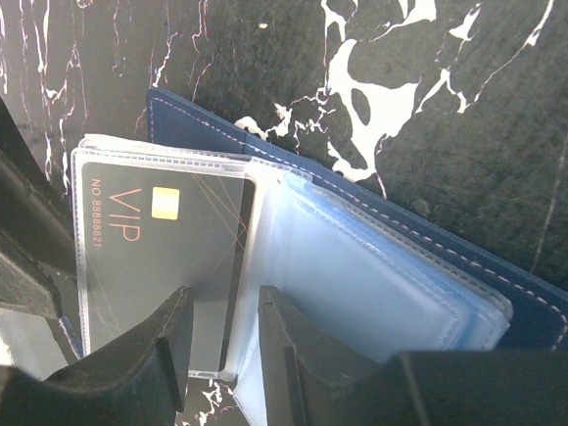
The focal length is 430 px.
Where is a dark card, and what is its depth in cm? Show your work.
Location: (165, 217)
Endpoints: (86, 259), (239, 276)
Apparent span = √((239 − 86)² + (276 − 259)²) = 154 px
Real span ≈ 5.3 cm
Distance = focal length × real span / apparent span = 430 × 5.3 / 154 = 14.8 cm
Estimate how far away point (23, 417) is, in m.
0.033
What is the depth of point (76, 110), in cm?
26.0
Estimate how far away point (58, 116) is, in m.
0.287
